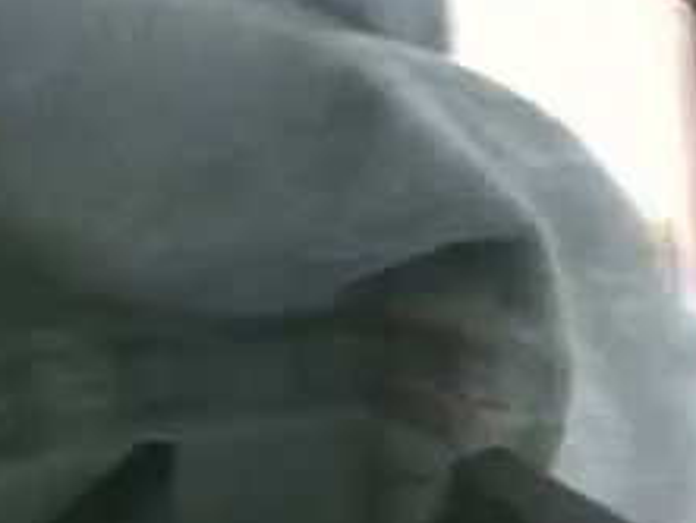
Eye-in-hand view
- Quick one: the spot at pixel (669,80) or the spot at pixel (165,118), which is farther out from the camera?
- The spot at pixel (669,80)
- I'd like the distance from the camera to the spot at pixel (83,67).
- 10.9 cm
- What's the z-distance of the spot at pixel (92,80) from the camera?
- 10.9 cm
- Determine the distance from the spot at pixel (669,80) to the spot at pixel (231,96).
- 34.6 cm
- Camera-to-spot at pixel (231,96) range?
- 11.0 cm
